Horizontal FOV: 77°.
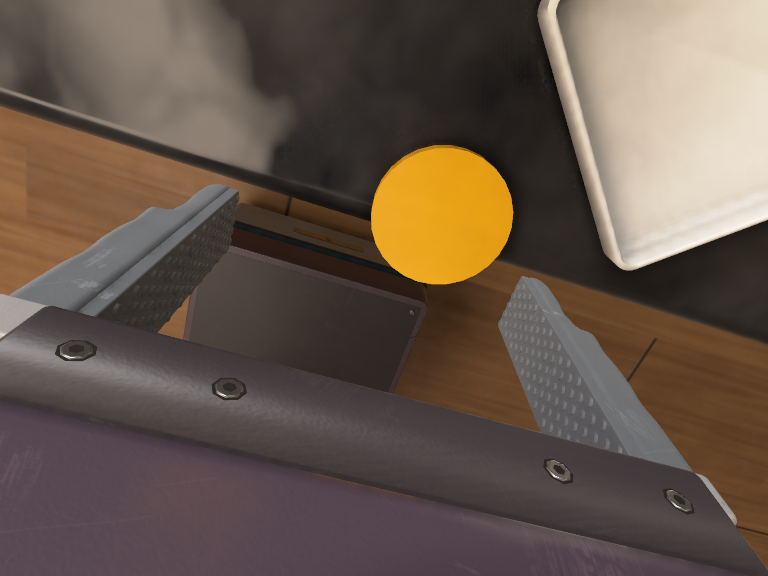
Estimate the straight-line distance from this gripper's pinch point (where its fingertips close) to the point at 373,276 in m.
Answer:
0.647

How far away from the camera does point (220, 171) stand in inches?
8.66

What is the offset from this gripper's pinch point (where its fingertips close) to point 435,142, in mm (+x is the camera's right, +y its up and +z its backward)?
(25, 54, -24)

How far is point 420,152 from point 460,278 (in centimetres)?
6.2

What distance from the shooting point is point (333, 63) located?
196 mm

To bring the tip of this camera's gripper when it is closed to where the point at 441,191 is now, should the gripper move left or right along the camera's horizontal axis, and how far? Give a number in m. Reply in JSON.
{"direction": "right", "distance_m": 0.028}

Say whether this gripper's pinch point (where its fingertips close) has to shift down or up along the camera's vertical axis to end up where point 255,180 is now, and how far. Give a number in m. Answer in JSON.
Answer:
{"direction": "up", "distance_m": 0.039}

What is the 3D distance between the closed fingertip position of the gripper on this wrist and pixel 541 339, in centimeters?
6.7

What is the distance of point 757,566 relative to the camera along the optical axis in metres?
0.068

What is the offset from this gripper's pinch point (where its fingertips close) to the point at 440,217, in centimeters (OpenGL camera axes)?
(2.8, 2.2, -3.0)

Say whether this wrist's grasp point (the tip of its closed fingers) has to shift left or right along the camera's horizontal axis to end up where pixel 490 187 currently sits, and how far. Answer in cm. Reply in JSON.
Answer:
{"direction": "right", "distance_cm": 5.0}

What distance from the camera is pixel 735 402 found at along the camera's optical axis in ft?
3.885

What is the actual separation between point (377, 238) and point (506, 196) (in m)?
0.060

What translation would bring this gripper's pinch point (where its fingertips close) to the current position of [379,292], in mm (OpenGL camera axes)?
(-5, -18, -613)

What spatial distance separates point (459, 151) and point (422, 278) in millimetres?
61

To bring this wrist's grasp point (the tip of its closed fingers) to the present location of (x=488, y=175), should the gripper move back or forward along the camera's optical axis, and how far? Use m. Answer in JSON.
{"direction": "forward", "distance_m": 0.022}

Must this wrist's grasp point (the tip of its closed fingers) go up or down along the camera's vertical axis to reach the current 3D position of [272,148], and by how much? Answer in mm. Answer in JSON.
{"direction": "up", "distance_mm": 52}

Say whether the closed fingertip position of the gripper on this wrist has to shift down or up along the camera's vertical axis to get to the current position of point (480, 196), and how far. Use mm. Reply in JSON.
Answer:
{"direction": "up", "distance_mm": 30}

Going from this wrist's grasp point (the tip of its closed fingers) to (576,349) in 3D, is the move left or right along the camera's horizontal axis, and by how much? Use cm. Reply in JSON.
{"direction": "right", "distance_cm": 5.9}

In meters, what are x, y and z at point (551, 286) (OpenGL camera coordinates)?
(0.369, 0.003, -1.054)
